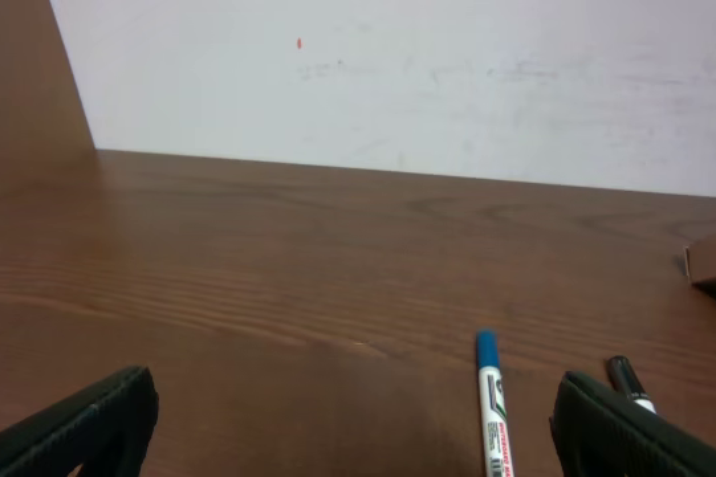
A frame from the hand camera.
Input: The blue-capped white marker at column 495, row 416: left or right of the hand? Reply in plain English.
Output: Right, as far as I can tell.
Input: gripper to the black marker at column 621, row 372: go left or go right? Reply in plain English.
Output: My answer: right.
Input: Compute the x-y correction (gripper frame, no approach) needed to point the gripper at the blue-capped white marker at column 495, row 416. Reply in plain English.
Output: It's 88 mm to the right and 141 mm down.
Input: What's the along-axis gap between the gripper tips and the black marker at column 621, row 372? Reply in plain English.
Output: Around 157 mm to go.
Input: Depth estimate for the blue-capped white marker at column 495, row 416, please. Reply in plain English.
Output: I'd say 262 mm.
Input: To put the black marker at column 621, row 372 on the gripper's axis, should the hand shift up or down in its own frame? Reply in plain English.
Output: To aim directly at the black marker at column 621, row 372, the end effector must shift, in its own frame, down.
